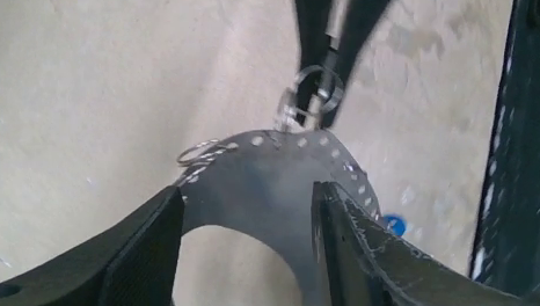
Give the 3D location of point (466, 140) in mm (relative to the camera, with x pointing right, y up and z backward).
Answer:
(141, 9, -354)

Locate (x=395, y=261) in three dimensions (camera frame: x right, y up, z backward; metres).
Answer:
(0.023, -0.020, -0.092)

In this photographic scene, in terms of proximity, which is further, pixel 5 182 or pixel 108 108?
pixel 108 108

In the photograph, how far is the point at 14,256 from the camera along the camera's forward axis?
0.862 ft

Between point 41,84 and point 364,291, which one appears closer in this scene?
point 364,291

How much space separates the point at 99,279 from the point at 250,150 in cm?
10.0

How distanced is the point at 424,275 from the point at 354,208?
42 mm

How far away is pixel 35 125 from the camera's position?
282 mm

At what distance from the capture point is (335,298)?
0.123 m

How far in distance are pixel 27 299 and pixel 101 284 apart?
0.046 feet

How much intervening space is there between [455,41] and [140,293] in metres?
0.343

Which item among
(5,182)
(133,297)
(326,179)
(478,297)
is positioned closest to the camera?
(478,297)

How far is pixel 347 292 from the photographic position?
0.105 m

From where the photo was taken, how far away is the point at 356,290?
94 millimetres

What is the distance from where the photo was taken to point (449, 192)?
33.9 cm

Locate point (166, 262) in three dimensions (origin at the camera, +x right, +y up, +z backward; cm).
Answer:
(-2.5, -2.7, -12.5)

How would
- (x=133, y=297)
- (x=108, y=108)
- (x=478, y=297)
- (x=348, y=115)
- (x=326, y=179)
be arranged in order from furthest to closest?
(x=348, y=115) > (x=108, y=108) > (x=326, y=179) > (x=133, y=297) > (x=478, y=297)

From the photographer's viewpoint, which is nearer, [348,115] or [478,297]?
[478,297]

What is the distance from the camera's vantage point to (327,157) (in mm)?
181

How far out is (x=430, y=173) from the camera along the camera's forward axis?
33.9cm

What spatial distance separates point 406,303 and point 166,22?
0.284m

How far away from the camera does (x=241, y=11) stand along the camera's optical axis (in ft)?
1.100

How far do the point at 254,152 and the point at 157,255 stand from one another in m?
0.069
